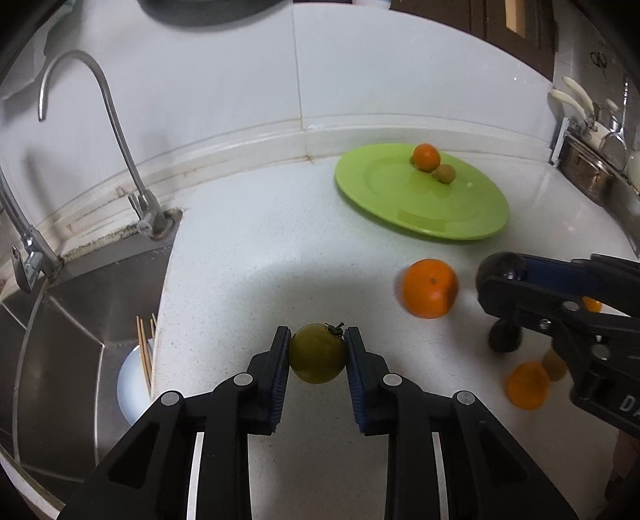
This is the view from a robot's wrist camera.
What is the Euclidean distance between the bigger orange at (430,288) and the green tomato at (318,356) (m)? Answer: I'd say 0.084 m.
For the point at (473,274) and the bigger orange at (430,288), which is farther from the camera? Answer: I think the point at (473,274).
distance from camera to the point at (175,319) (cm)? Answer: Its depth is about 17.1 cm.
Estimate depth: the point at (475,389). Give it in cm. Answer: 12.2 cm or so.
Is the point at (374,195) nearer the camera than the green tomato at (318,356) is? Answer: No
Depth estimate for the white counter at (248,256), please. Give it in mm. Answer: That's 211 mm.
